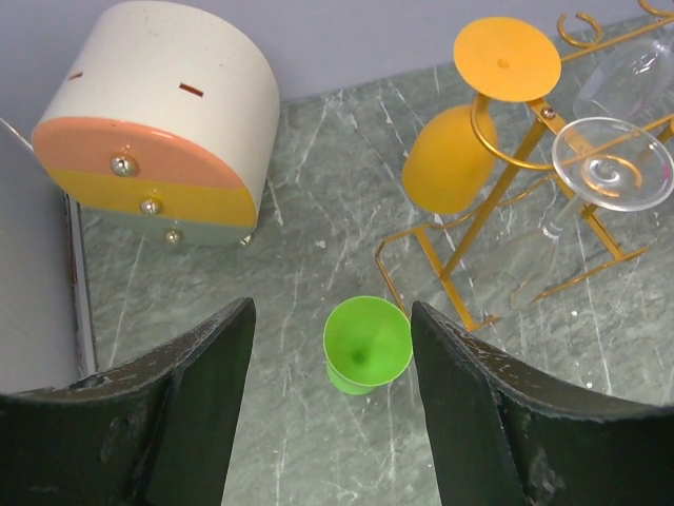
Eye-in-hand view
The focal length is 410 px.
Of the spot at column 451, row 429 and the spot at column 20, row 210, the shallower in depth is the spot at column 451, row 429.
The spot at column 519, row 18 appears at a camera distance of 711 millimeters.
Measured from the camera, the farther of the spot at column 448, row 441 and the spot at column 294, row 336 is the spot at column 294, row 336.
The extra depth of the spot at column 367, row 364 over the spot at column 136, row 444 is 400 millimeters.
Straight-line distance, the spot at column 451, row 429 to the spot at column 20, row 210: 610 millimeters.
